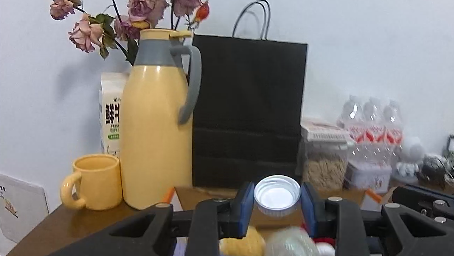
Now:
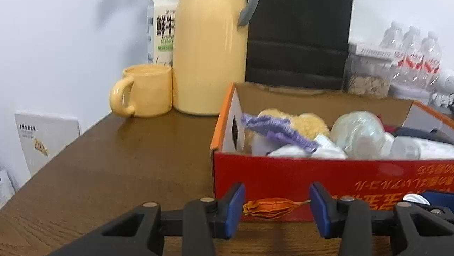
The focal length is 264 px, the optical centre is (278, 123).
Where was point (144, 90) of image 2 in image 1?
[92, 185]
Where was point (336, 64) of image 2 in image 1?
[289, 148]
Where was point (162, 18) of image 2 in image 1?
[110, 105]
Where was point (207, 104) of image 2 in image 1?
[153, 201]
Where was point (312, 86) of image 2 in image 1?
[264, 172]
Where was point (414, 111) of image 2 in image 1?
[368, 200]
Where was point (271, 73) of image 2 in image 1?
[221, 161]
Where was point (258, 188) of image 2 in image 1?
out of view
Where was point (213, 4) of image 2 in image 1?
[152, 100]
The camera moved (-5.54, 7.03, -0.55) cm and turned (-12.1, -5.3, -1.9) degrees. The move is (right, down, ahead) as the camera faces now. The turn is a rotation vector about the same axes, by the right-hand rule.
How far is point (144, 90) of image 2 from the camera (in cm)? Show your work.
Match in image 1: (92, 185)
Lens distortion: too large to triangulate
Depth ≈ 40.2 cm
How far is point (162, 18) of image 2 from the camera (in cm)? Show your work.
Match in image 1: (110, 105)
Lens distortion: too large to triangulate
Depth ≈ 46.0 cm
